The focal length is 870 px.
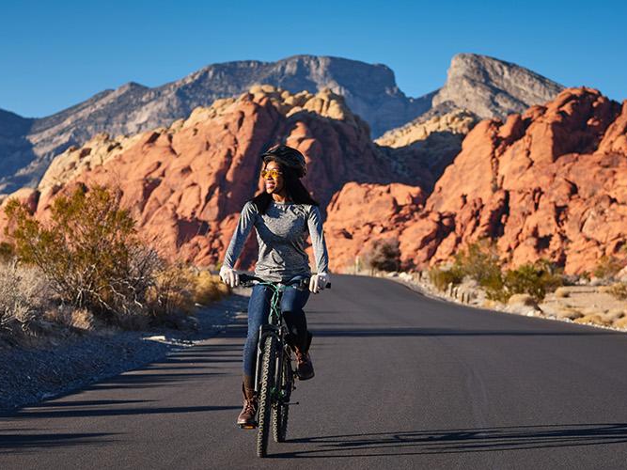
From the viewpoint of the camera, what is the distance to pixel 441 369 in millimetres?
11819

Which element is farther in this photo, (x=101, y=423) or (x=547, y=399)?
(x=547, y=399)

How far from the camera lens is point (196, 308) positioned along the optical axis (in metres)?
27.0

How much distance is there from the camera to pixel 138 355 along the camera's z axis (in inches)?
548

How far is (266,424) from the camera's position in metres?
6.20

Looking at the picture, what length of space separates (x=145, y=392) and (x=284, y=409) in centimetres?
325

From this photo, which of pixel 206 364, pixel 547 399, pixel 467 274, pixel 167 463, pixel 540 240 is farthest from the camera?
pixel 540 240

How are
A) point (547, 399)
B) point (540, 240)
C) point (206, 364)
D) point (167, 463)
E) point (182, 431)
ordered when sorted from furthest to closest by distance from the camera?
1. point (540, 240)
2. point (206, 364)
3. point (547, 399)
4. point (182, 431)
5. point (167, 463)

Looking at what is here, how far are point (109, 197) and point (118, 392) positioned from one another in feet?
34.7

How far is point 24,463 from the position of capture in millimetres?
5924

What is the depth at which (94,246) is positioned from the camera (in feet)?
60.6

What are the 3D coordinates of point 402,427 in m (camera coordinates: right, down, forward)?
(0.76, 1.63, 7.38)

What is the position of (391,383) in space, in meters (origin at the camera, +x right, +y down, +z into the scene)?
(0.92, 1.76, 10.31)

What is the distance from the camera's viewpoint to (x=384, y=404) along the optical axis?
867 cm

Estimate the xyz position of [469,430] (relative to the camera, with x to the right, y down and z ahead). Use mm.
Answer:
(1298, 1629, 7228)

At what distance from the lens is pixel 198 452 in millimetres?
6372

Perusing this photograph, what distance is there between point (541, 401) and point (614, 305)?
96.4 feet

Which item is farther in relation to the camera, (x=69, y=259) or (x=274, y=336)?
(x=69, y=259)

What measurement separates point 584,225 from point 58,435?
2951 inches

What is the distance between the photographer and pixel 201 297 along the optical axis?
97.2ft

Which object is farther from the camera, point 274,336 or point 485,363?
point 485,363

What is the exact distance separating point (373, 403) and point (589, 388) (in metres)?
2.89

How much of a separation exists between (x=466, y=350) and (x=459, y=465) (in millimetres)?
9085
